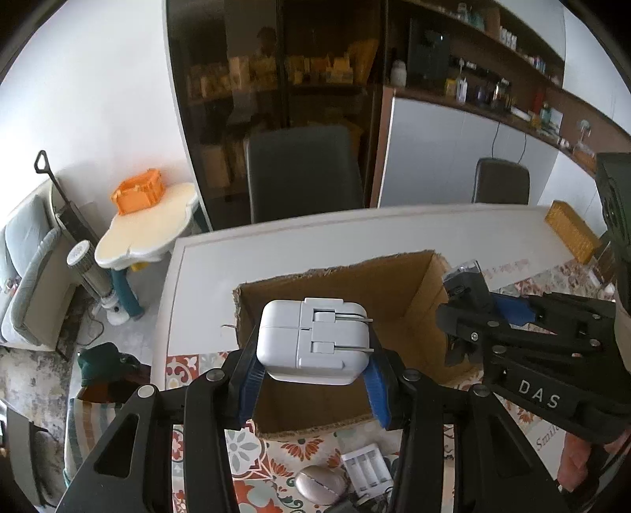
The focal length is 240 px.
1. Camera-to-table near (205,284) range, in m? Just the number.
0.427
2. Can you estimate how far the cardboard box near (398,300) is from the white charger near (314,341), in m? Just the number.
0.252
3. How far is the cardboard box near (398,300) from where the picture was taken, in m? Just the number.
0.309
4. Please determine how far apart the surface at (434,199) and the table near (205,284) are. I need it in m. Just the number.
1.145
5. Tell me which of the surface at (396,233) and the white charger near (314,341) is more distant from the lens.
surface at (396,233)
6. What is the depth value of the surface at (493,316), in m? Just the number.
0.105
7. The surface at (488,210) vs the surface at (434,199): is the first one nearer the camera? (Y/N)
Y
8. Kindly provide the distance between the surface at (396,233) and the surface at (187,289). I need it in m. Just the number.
0.449
